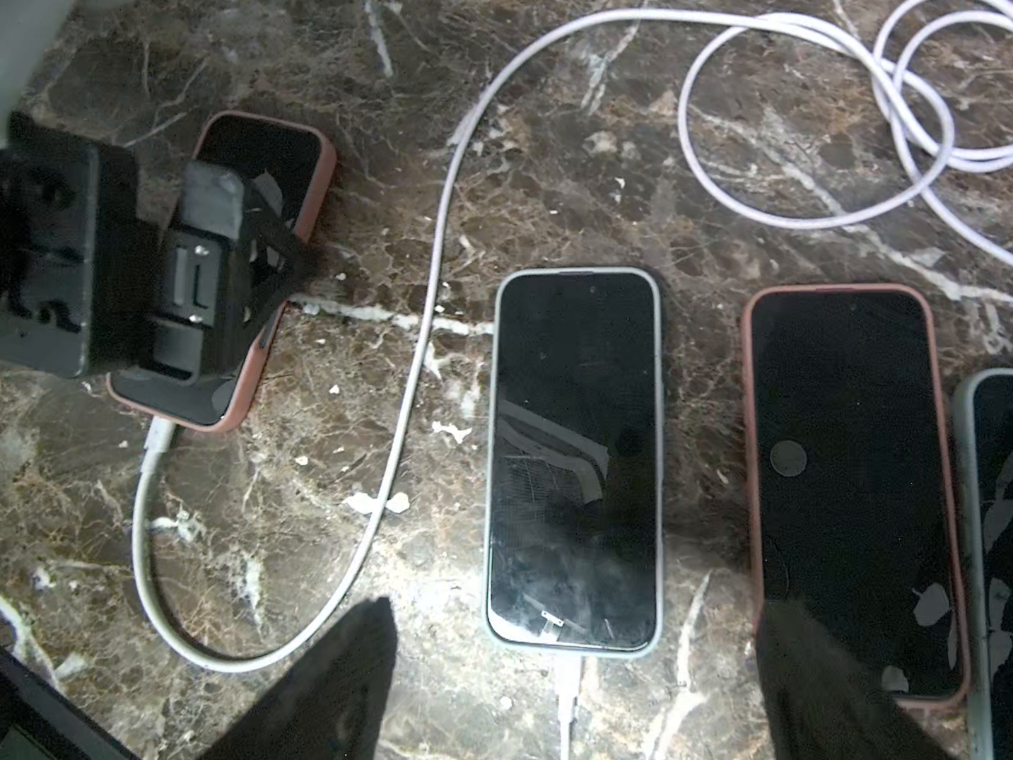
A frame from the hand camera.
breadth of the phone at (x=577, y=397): 7.4cm
